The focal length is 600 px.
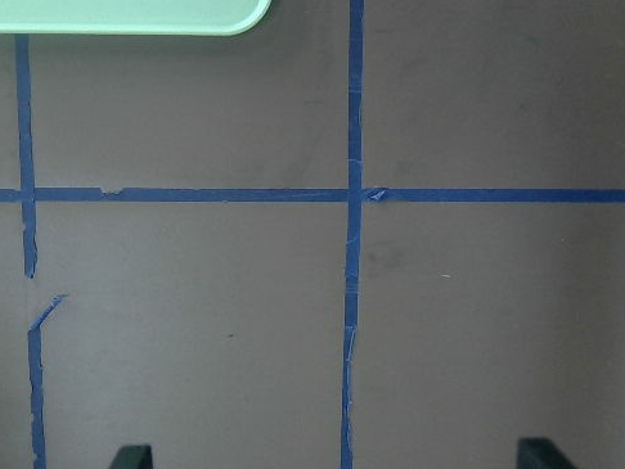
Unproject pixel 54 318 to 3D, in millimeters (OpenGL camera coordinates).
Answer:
(-195, -63, -442)

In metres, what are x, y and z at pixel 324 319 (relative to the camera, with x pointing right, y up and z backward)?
(0.009, -0.065, -0.455)

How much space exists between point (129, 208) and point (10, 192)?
0.087 meters

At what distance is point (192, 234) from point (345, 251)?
11.5cm

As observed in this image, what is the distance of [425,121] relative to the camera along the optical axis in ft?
1.448

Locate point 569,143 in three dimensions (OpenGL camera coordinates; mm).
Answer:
(189, 67, -450)

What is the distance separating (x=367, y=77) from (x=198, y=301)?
0.678 ft

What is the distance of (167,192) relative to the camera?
43.6cm

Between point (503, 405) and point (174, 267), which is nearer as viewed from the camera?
point (174, 267)

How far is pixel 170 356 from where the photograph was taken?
452 mm

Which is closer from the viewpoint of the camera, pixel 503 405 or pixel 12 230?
pixel 12 230

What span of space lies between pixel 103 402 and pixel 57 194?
16.3 cm

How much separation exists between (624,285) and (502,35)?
0.211 meters

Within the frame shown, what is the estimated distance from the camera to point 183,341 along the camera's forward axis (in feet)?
1.478

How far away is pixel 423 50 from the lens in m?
0.435

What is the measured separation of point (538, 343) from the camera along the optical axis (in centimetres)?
46.8

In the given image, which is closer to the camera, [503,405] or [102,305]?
[102,305]

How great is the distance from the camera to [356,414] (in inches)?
18.36

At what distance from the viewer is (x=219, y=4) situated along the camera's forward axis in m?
0.421

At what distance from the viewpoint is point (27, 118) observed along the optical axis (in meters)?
0.423

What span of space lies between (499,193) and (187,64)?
248mm
